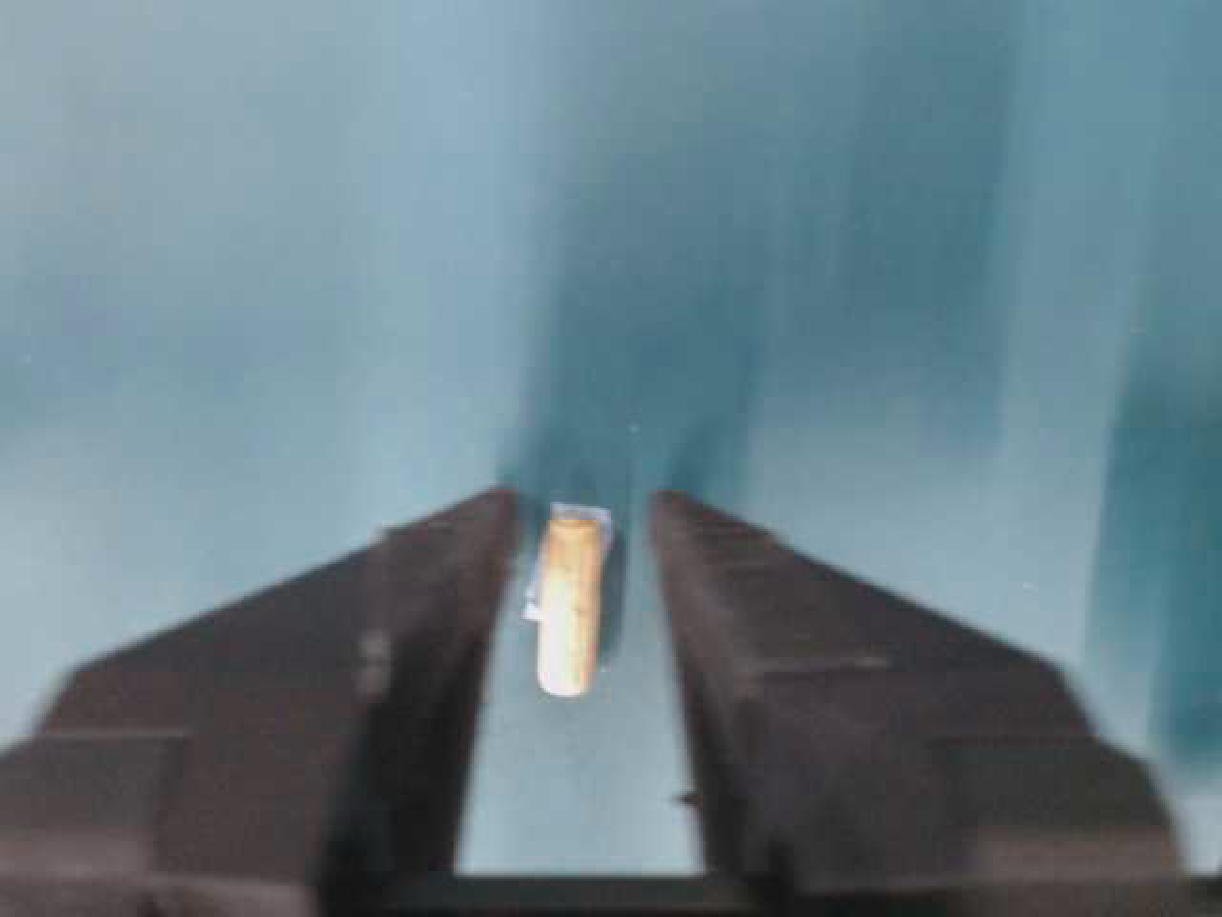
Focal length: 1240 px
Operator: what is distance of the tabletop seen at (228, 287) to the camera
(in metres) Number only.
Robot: 0.176
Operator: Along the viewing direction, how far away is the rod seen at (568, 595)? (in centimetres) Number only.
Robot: 17.8
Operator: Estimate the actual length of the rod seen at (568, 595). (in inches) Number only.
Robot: 1.1
